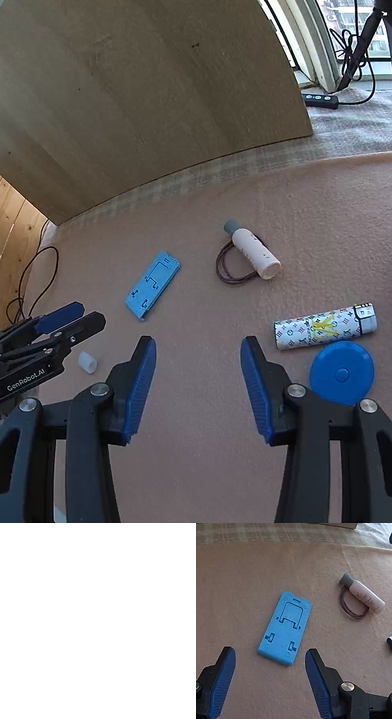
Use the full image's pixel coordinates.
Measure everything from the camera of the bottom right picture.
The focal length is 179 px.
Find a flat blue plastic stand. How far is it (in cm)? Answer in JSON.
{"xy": [285, 628], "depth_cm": 18.0}
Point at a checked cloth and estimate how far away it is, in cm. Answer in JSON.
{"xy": [222, 534], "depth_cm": 23.3}
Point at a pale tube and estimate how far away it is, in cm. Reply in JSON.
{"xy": [363, 596], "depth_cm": 21.2}
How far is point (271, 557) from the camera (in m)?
0.23
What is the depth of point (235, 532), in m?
0.24
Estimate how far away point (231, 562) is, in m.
0.21
